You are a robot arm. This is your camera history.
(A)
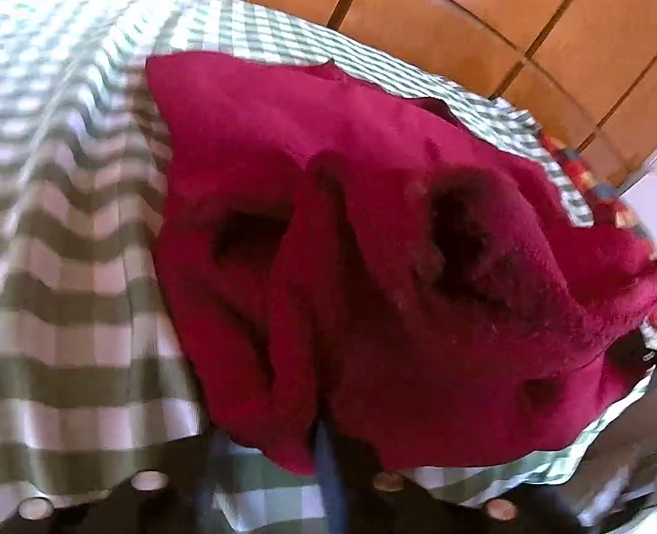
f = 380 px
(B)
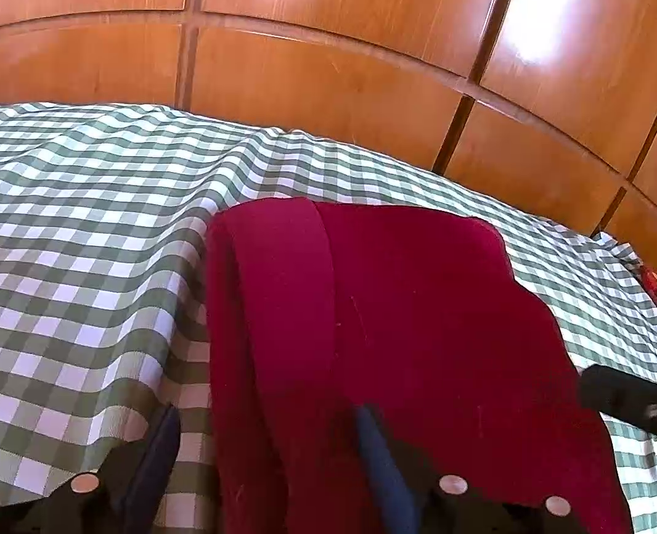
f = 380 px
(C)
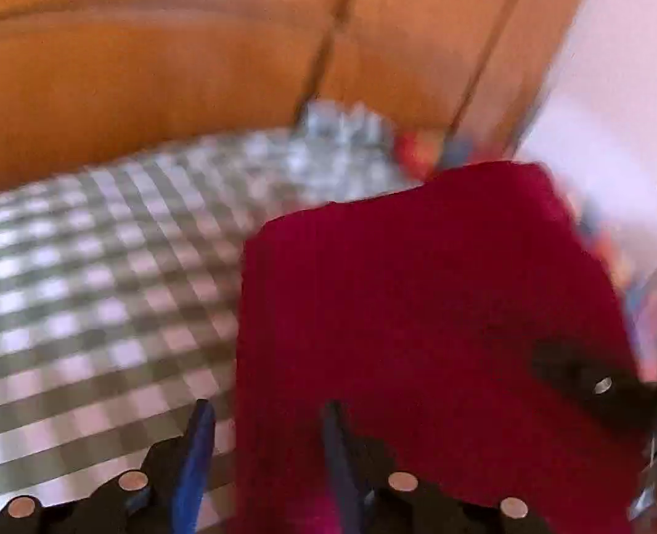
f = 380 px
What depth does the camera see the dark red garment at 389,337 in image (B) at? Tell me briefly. From the lens, the dark red garment at 389,337 in image (B) is about 0.157 m away.
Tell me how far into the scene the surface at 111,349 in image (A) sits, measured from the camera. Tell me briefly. The range from the camera to the surface at 111,349 in image (A) is 0.117 m.
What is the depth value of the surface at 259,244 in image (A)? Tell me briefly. Along the camera's viewing axis, the surface at 259,244 in image (A) is 0.158 m out.
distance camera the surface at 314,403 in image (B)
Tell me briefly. The surface at 314,403 in image (B) lies at roughly 0.130 m from the camera.
